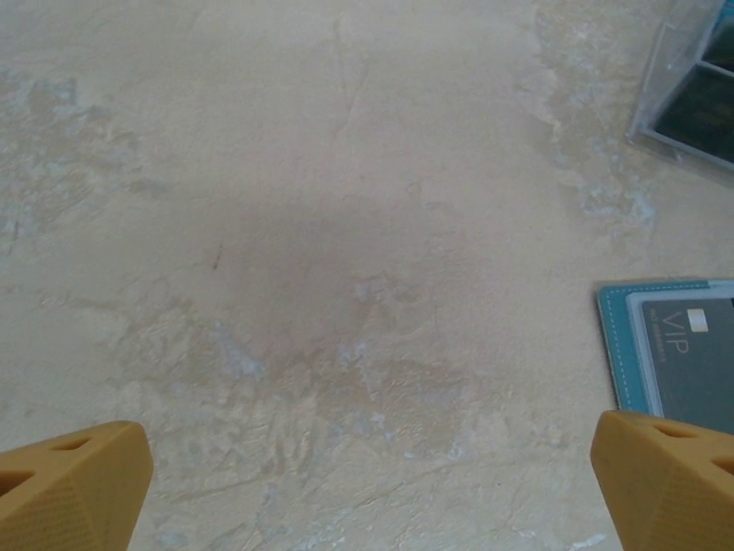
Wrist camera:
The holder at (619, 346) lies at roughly 8.3 inches from the camera.
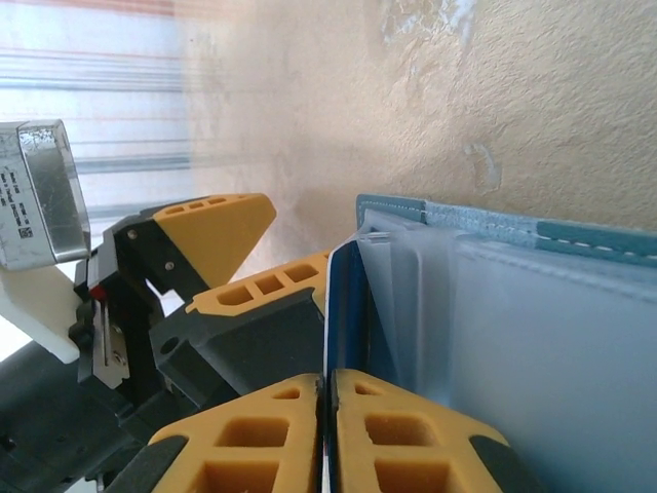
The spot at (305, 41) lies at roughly 7.3 inches from the camera.
